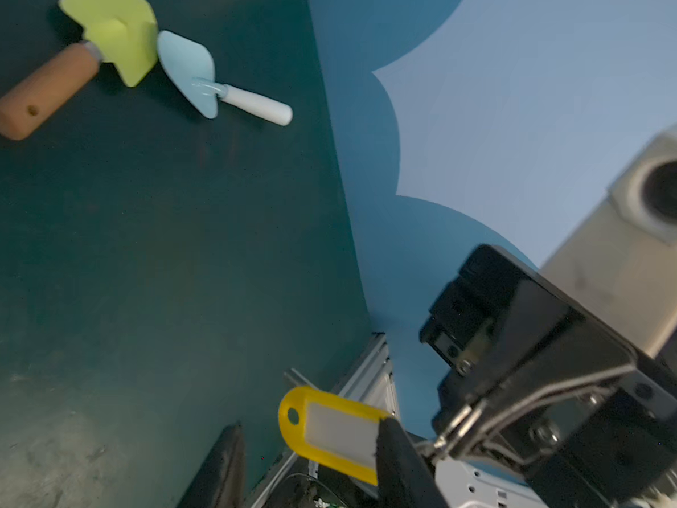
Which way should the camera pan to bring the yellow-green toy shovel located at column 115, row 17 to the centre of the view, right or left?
left
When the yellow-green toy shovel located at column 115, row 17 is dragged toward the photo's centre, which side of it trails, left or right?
left
